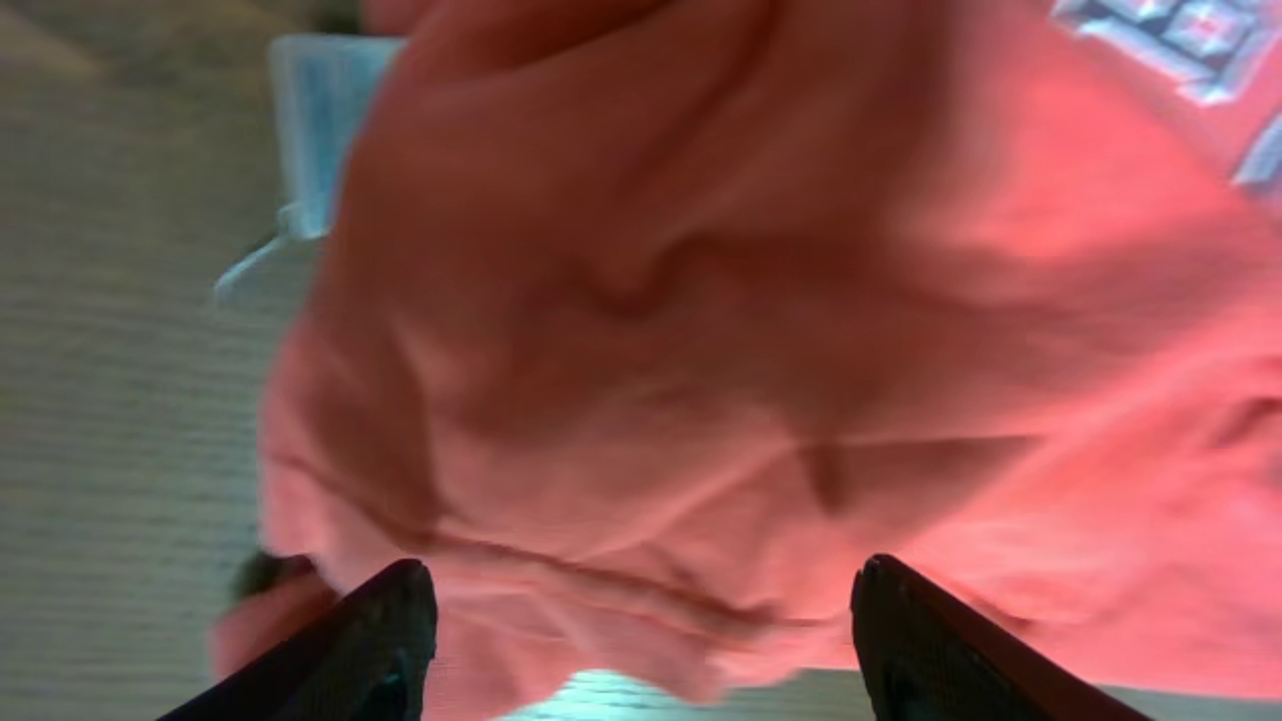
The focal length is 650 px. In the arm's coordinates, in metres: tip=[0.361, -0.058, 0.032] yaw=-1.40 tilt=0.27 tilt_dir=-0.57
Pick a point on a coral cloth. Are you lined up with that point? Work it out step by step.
Coral cloth: pixel (798, 289)
Going straight down, the gripper lands at: (607, 482)
Error right in the picture ≈ 0.039 m
Error up in the picture ≈ 0.038 m
Picture right, in the arm's axes = (cos(yaw), sin(yaw)) = (cos(-1.40), sin(-1.40)) = (0.170, -0.985)
Picture up, in the arm's axes = (-sin(yaw), cos(yaw)) = (0.985, 0.170)
Move = error right × picture right + error up × picture up = 0.039 × (0.170, -0.985) + 0.038 × (0.985, 0.170) = (0.044, -0.032) m
Goal = tip + move = (0.361, -0.058) + (0.044, -0.032) = (0.405, -0.090) m
Length of the move = √(0.044² + (-0.032)²) = 0.054 m
Lined up (within 0.02 m)? 0.054 ≥ 0.02, so no
